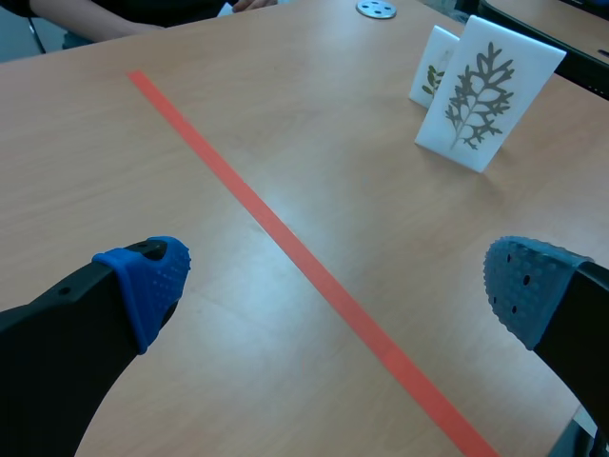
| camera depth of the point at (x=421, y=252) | 362 mm |
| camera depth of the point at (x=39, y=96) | 439 mm |
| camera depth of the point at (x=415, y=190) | 413 mm |
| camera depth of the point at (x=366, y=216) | 383 mm |
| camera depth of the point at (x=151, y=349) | 280 mm |
